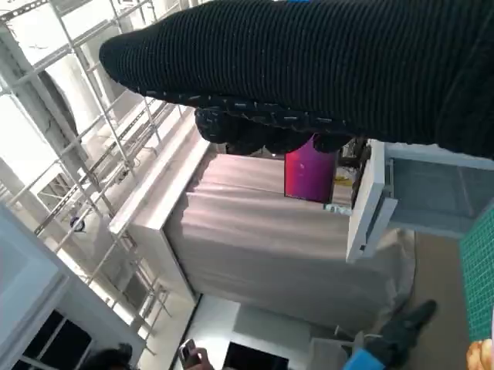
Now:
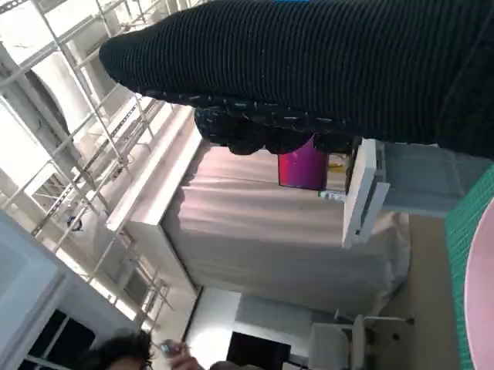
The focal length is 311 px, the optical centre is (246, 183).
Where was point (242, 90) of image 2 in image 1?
on the gripper
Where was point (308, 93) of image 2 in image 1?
on the gripper
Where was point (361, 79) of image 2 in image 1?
on the gripper
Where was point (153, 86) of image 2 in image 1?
on the gripper
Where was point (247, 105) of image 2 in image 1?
on the gripper
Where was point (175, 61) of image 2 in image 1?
on the gripper
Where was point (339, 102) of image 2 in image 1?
on the gripper
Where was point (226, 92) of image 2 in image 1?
on the gripper
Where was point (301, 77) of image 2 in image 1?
on the gripper
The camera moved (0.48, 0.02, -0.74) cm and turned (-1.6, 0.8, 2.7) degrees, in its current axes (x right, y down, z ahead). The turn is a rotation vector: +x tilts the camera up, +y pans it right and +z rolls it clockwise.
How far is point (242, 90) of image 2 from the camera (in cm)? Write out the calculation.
Same point in image 1: it moves with the camera, so can't triangulate
Estimated depth ~ 6.8 cm
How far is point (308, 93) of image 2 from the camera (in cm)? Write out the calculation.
Same point in image 1: it moves with the camera, so can't triangulate
Estimated depth ~ 6.3 cm
